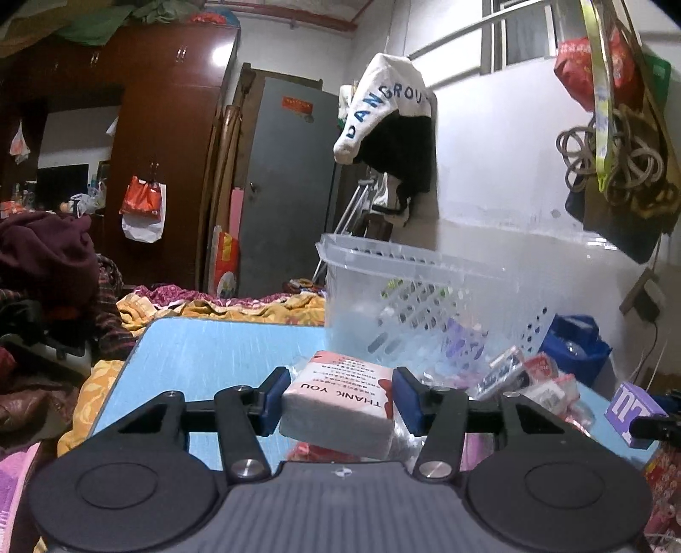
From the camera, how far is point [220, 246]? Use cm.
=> Its depth is about 236.7 cm.
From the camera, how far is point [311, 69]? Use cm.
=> Its depth is about 240.4 cm.
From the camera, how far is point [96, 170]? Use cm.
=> Its depth is about 195.7 cm.
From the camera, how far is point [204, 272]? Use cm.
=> Its depth is about 237.7 cm.
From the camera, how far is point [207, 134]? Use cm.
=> Its depth is about 191.7 cm.
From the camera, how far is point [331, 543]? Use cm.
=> Its depth is about 4.0 cm.
